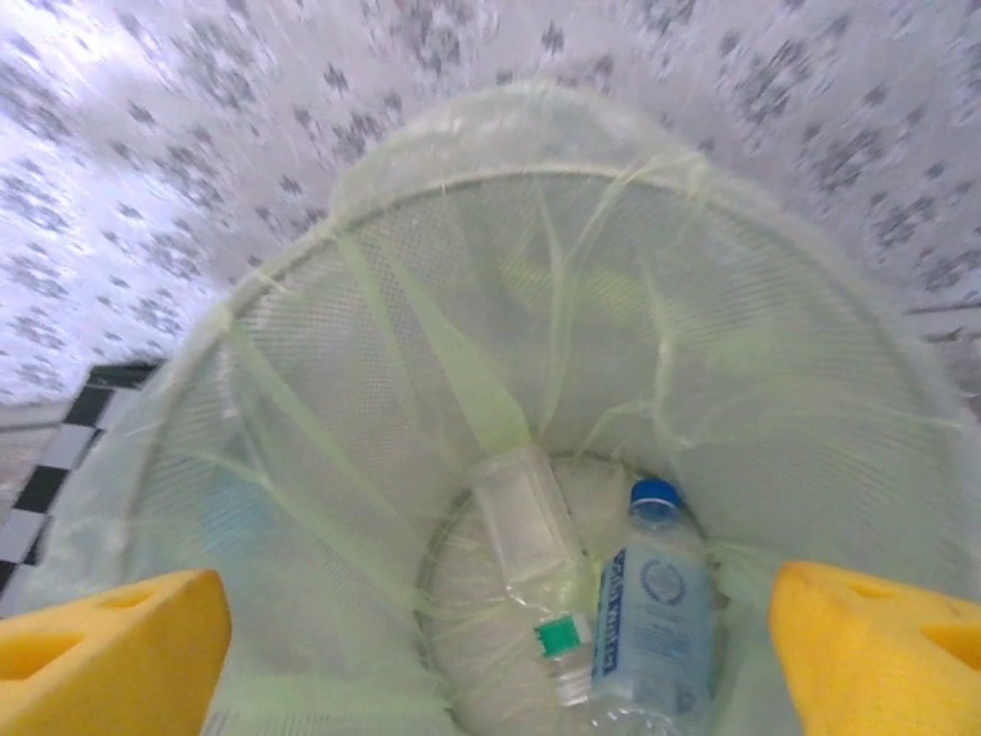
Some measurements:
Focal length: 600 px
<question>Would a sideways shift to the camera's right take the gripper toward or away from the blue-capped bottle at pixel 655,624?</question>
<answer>Toward</answer>
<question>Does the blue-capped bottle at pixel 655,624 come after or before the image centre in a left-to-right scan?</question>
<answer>After</answer>
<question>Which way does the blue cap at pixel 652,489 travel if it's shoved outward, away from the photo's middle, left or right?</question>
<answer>Right</answer>
